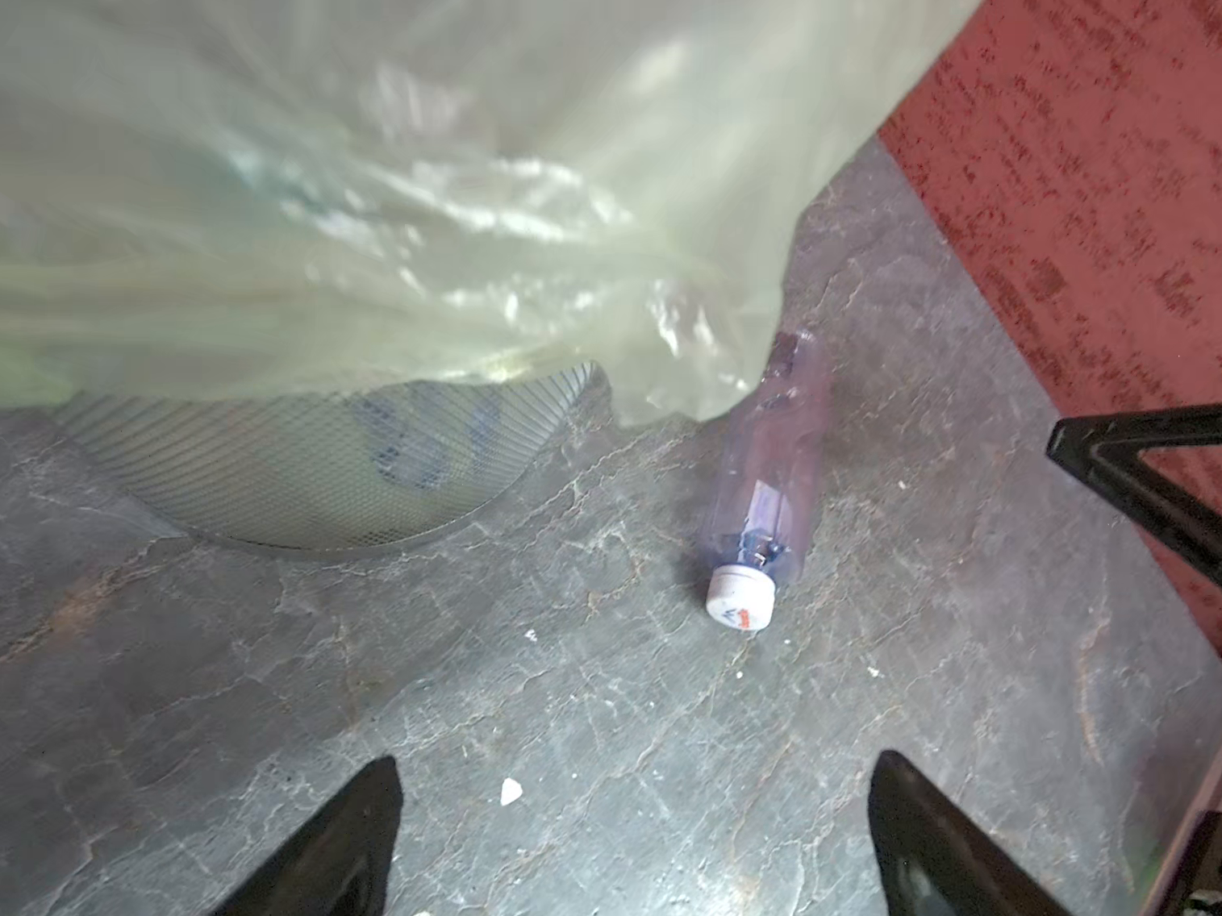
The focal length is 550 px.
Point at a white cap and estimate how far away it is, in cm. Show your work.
Location: (740, 601)
Opposite edges: (708, 589), (772, 604)
Apparent size = sqrt((772 - 708)**2 + (604 - 589)**2) = 66 px
True size ~ 3.1 cm
Distance from the camera = focal length * true size / apparent size = 550 * 3.1 / 66 = 25.8 cm
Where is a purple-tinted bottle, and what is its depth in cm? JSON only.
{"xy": [756, 534], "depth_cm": 26.7}
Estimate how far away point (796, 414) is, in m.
0.31
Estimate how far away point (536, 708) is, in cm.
24.2
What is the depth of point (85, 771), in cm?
17.9
